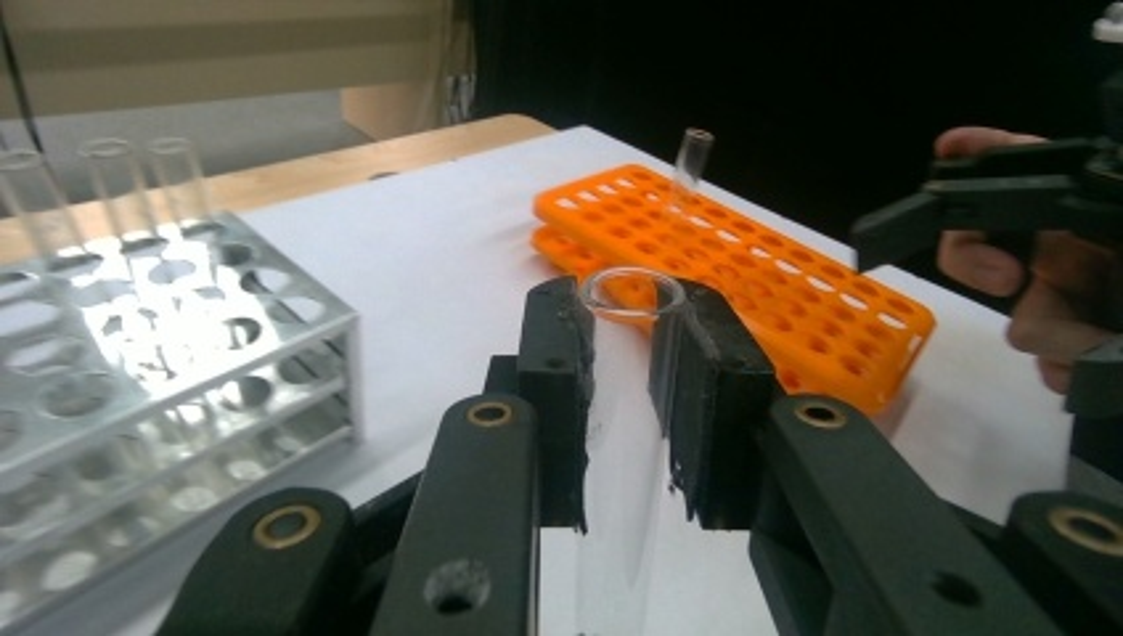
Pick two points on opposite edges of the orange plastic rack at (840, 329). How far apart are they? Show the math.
Physical span ≈ 24.2 cm
Edge pixels: (544, 192), (904, 372)
Span in the image = sqrt((904 - 544)^2 + (372 - 192)^2) = 402 px
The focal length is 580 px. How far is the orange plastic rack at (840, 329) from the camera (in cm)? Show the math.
Distance from the camera = focal length * physical span / span in the image = 580 * 24.2 / 402 = 34.9 cm
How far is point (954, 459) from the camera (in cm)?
32.4
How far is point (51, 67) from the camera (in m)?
1.165
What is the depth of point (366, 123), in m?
2.123
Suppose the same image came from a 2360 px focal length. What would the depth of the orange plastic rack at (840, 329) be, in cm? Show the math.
Distance from the camera = focal length * physical span / span in the image = 2360 * 24.2 / 402 = 142.1 cm
